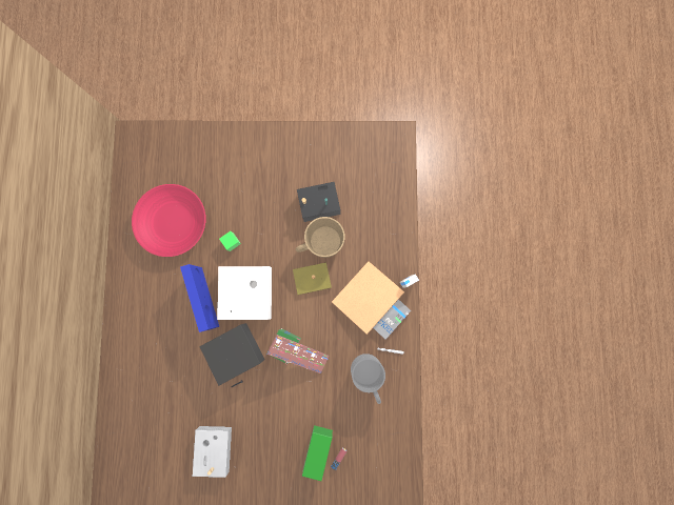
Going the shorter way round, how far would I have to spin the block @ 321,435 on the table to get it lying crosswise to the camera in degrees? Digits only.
76
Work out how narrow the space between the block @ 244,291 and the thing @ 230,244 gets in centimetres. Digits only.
4.1
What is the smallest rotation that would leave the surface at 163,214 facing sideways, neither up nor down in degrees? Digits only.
89
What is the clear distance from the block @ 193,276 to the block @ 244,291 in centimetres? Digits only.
1.0
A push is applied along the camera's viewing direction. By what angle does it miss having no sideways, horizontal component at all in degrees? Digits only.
7
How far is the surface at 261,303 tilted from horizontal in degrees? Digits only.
0
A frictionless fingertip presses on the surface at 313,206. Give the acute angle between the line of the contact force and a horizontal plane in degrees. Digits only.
90
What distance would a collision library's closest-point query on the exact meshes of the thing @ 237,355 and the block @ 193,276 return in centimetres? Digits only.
2.3
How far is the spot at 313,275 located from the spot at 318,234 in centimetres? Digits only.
10.7
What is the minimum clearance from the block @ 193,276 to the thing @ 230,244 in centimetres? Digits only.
7.9
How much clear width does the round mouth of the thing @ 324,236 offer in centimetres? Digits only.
8.8
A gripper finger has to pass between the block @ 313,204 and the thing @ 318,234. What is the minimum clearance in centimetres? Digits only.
1.4
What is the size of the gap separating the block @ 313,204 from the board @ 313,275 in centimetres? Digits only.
11.2
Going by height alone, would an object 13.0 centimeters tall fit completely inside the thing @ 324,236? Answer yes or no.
no
